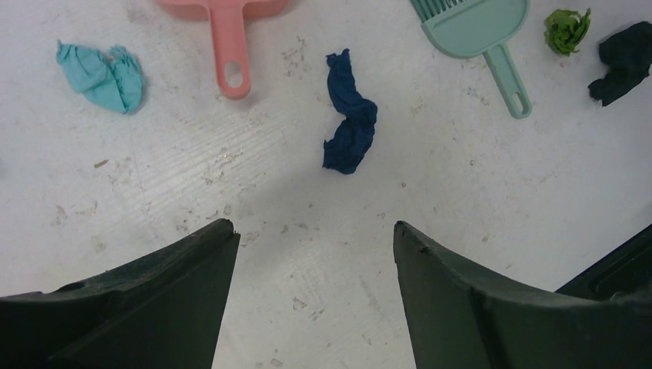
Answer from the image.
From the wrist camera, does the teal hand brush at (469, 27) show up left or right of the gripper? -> right
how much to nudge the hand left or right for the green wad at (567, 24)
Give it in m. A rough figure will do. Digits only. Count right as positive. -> 0.25
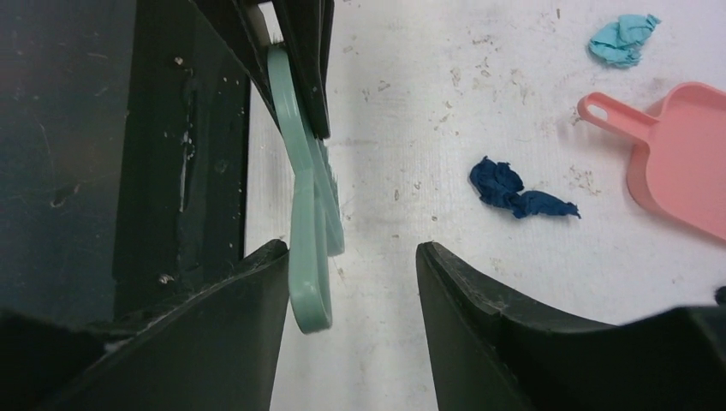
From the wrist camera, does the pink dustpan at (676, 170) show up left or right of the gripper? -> right
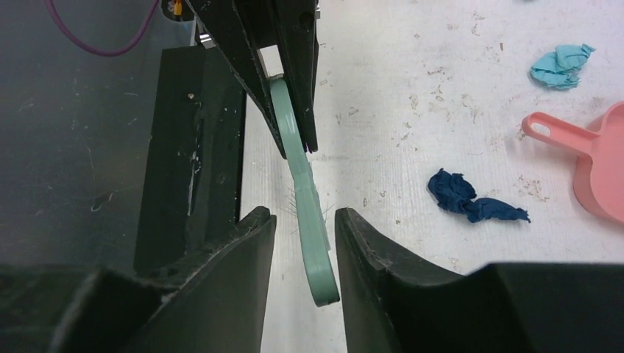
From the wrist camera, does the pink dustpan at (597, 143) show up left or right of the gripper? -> right
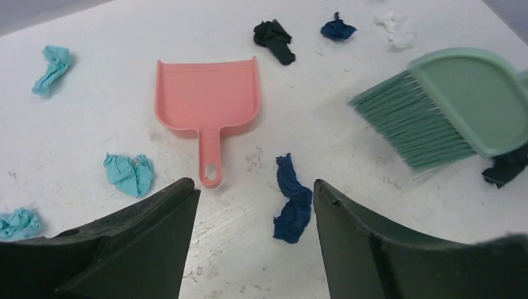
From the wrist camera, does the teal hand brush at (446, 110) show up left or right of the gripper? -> right
